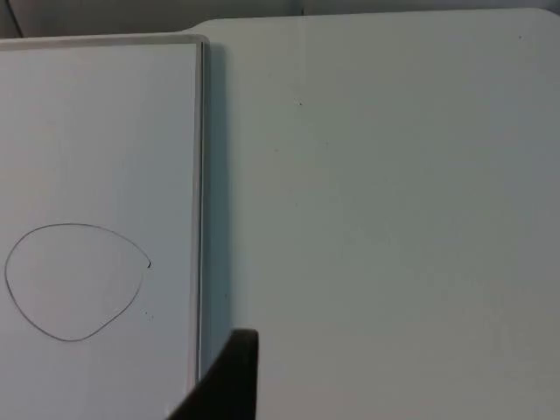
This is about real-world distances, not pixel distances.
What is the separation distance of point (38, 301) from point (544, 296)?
0.402 meters

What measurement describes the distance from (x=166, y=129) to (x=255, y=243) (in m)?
0.175

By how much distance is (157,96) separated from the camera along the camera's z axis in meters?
0.594

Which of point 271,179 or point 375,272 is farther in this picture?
point 271,179

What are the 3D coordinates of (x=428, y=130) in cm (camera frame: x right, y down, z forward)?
(15.7, -9.9, 56.2)

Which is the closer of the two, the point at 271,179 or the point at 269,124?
the point at 271,179

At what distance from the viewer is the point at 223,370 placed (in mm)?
94

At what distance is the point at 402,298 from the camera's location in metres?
0.431

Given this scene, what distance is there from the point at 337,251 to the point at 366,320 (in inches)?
2.77

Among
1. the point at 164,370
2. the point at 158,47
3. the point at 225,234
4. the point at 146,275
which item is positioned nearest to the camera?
the point at 164,370

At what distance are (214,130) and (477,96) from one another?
293 mm

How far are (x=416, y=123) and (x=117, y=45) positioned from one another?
374mm

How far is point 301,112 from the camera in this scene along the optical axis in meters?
0.586

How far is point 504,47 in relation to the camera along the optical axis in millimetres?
658

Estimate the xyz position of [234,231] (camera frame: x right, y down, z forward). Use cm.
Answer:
(-4.0, 0.5, 47.8)

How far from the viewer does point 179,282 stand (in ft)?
1.434

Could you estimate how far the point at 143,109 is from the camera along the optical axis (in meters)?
0.580

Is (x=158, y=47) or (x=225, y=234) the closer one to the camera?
(x=225, y=234)

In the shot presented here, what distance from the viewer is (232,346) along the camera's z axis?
10.4 cm

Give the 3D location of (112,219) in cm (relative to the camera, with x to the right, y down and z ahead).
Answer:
(-14.9, -0.6, 48.0)

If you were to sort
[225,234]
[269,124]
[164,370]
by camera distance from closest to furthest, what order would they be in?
[164,370] → [225,234] → [269,124]

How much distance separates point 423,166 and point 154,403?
0.331 m

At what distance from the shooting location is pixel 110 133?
55.5 centimetres
